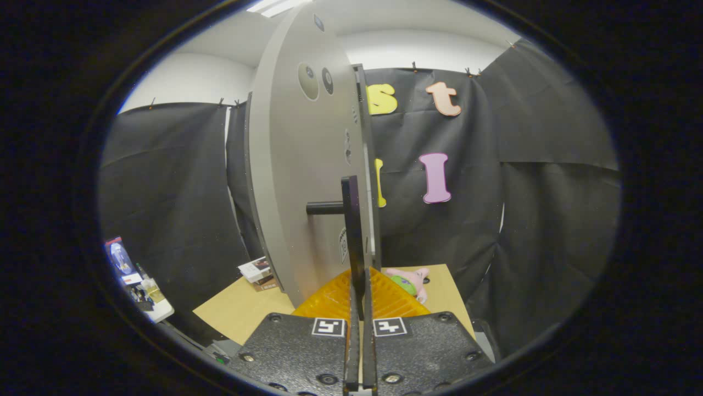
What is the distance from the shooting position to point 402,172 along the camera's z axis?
2.433ft

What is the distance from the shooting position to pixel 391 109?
70.2cm

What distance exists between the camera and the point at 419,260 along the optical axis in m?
0.793

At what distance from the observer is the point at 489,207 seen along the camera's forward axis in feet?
2.340

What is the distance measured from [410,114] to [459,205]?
53.9 cm

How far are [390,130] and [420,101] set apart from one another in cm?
24.3

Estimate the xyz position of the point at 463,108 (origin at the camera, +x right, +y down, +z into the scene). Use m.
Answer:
(0.536, -0.525, 0.648)

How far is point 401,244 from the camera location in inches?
31.22

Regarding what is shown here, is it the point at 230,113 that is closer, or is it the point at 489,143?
the point at 489,143

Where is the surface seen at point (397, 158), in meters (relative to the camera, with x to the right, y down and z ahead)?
(0.179, -0.206, 0.736)

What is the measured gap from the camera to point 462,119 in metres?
0.661

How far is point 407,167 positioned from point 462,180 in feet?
0.916

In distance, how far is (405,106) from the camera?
2.272ft

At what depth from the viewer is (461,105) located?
64.7 cm

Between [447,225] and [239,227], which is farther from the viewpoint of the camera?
[239,227]

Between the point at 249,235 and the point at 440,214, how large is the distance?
1088 mm
